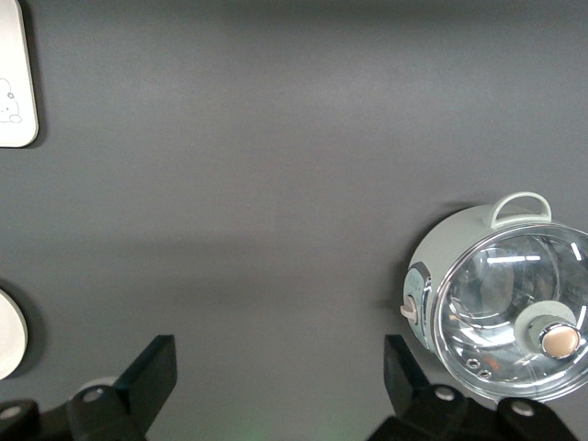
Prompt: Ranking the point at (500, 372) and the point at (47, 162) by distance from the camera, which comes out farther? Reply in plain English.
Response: The farther one is the point at (47, 162).

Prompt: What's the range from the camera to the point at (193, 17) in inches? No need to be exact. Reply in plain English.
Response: Close to 20 inches.

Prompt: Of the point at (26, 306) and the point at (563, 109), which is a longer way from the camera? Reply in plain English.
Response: Probably the point at (26, 306).

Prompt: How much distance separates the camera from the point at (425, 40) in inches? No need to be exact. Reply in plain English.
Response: Maybe 20 inches.

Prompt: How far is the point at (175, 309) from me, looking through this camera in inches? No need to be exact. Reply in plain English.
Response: The point at (175, 309) sits about 24 inches away.

